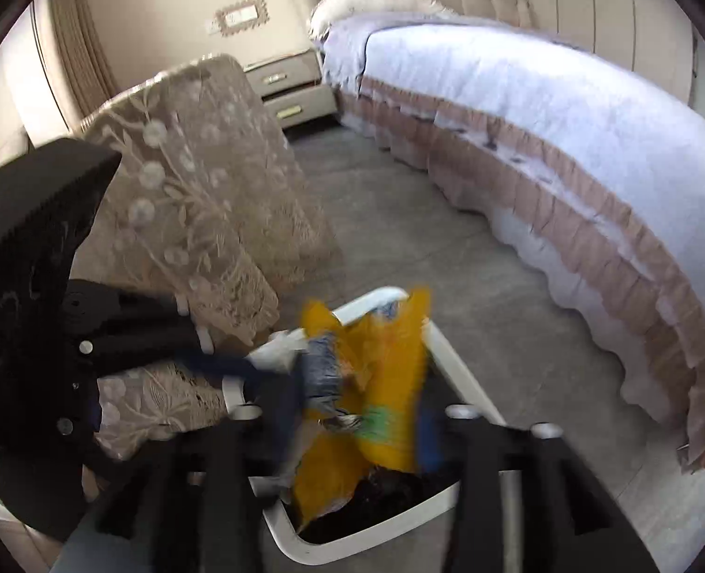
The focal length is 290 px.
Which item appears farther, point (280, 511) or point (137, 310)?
point (280, 511)

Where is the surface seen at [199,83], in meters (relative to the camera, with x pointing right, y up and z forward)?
(-0.158, 0.210, 0.209)

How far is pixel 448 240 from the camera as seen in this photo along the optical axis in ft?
2.310

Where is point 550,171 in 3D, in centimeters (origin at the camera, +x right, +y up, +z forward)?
(34.8, 20.2, 38.6)

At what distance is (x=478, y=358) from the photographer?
508mm

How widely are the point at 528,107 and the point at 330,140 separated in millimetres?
1007

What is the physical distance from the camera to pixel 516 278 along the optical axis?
59.4 centimetres

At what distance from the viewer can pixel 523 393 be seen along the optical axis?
17.41 inches

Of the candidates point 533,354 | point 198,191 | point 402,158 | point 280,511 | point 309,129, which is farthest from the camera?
point 309,129

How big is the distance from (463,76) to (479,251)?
1.391ft

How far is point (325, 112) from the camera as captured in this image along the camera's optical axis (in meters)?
1.170

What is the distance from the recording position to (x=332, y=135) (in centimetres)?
124.3

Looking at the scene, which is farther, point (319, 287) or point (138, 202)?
point (319, 287)

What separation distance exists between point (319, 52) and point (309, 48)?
0.194 feet

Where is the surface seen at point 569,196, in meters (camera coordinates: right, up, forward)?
(0.369, 0.154, 0.368)

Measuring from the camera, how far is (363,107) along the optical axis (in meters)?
0.979

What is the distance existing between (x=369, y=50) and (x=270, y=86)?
1.862 feet

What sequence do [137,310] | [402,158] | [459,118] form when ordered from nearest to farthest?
[137,310] < [459,118] < [402,158]

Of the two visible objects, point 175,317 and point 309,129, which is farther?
point 309,129

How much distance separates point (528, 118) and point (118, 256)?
0.614 m

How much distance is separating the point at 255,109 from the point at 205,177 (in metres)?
0.179

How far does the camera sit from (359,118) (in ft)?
3.536

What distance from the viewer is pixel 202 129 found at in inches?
9.11
